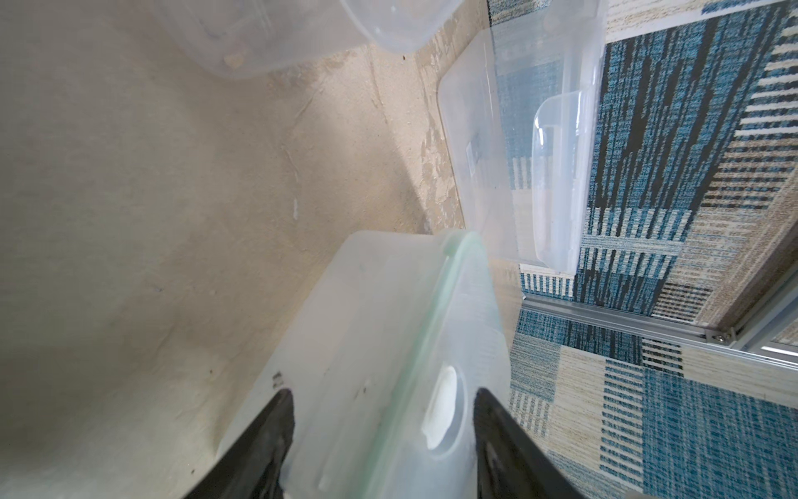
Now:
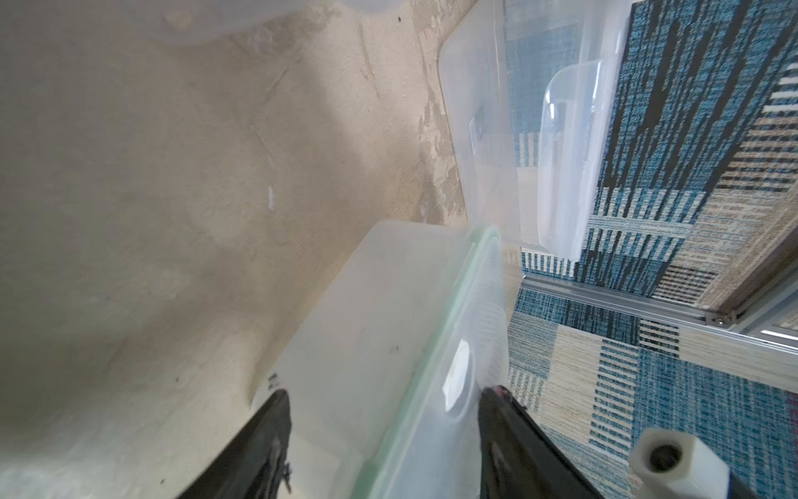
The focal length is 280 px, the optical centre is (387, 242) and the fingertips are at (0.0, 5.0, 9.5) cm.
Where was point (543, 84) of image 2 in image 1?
[532, 113]
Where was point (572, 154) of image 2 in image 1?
[562, 173]
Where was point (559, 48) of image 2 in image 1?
[545, 81]
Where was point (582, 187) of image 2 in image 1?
[573, 203]
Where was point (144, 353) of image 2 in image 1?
[186, 343]
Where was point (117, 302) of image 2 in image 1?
[168, 294]
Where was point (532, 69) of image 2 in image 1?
[521, 100]
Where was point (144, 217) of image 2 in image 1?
[194, 220]
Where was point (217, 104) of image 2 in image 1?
[256, 128]
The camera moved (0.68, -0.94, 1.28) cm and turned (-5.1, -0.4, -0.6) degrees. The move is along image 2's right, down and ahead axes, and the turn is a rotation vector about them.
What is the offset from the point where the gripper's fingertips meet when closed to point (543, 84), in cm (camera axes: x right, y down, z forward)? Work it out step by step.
Same point in image 1: (532, 113)
Lens distortion: small
With the camera's turn undone = (532, 113) rotated by (5.1, 0.4, 0.6) degrees = (543, 82)
Shift in y = 82 − 84 = -2 px, too small to triangulate
Depth ≈ 17.3 cm
Right of the camera ≈ 9.8 cm
Down from the camera ≈ -9.2 cm
Offset = (right, down, depth) − fingertips = (9.8, -9.2, 17.3) − (0.0, 5.0, 9.5) = (9.8, -14.2, 7.8) cm
Between the fingers? no
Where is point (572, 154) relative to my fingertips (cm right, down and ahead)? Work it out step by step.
Same point in image 1: (562, 173)
Lens distortion: small
With the camera's turn undone = (562, 173) rotated by (5.1, 0.4, 0.6) degrees = (570, 147)
Shift in y = 147 − 154 = -7 px, too small to triangulate
Depth ≈ 18.6 cm
Right of the camera ≈ 12.4 cm
Down from the camera ≈ -5.5 cm
Offset = (right, down, depth) − fingertips = (12.4, -5.5, 18.6) − (0.0, 5.0, 9.5) = (12.4, -10.5, 9.1) cm
Between the fingers? no
